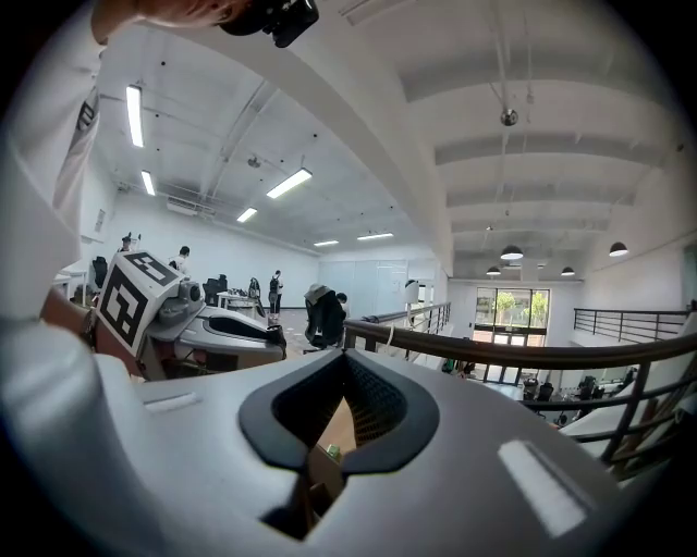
Input: The point at (222, 166) — depth?
A. 4.9 m B. 1.3 m C. 0.7 m D. 2.5 m
Output: D. 2.5 m
Input: The point at (476, 371) — depth?
A. 1.4 m B. 0.7 m C. 2.6 m D. 5.0 m
Output: D. 5.0 m
Input: The point at (231, 230) — depth?
A. 19.8 m B. 40.1 m C. 9.8 m D. 4.8 m
Output: D. 4.8 m
Input: The point at (337, 262) — depth?
A. 6.0 m B. 3.6 m
Output: A. 6.0 m
Input: The point at (479, 269) — depth?
A. 4.9 m B. 2.6 m
Output: A. 4.9 m
Input: The point at (438, 173) — depth?
A. 2.7 m B. 0.9 m C. 1.6 m D. 0.6 m
Output: A. 2.7 m
Input: How far apart are the point at (476, 371) and the point at (197, 297) in real space, point to point?
A. 8.0 m B. 3.9 m C. 16.7 m D. 34.6 m
Output: A. 8.0 m
